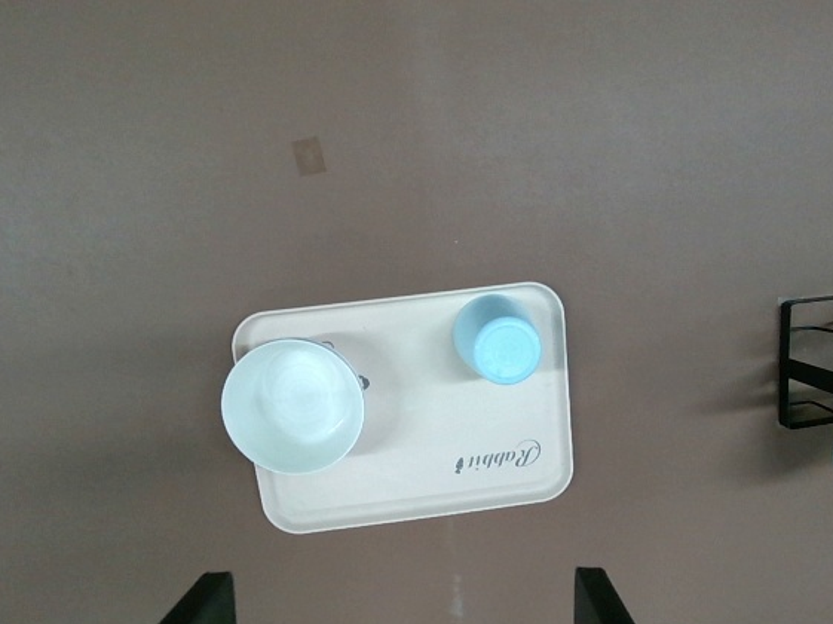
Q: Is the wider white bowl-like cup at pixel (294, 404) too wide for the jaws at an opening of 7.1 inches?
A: no
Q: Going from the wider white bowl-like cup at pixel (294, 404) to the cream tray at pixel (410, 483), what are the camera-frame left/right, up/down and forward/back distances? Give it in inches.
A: 4.1 right / 3.2 down / 1.7 forward
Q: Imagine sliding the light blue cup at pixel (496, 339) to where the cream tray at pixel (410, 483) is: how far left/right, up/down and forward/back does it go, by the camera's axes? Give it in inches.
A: 3.0 left / 5.4 down / 4.2 forward
